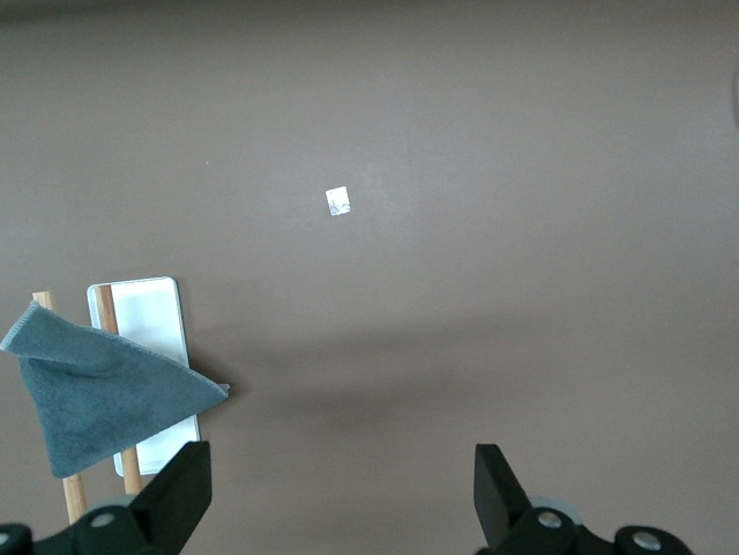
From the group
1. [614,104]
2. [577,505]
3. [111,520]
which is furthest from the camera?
[577,505]

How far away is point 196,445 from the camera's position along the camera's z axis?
14.4 centimetres

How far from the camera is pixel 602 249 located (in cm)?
53.7

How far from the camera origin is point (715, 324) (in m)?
0.543

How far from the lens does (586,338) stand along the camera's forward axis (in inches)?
21.42

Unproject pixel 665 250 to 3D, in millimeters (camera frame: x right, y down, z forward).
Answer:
(354, -39, 537)

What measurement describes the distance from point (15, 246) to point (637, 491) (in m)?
0.825

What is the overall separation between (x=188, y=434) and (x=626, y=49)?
70.0 centimetres

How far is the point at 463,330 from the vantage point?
0.543 meters

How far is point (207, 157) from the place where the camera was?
529 mm

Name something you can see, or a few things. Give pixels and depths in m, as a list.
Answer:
- cloth [98,386]: 0.421 m

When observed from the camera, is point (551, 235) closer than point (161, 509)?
No

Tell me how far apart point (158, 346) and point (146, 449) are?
132mm

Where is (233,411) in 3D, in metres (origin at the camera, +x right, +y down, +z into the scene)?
(-0.172, 0.158, 0.550)

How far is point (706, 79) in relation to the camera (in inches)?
20.60

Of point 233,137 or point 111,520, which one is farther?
point 233,137

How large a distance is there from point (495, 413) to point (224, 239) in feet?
1.287

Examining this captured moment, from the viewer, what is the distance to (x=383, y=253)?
0.537 m
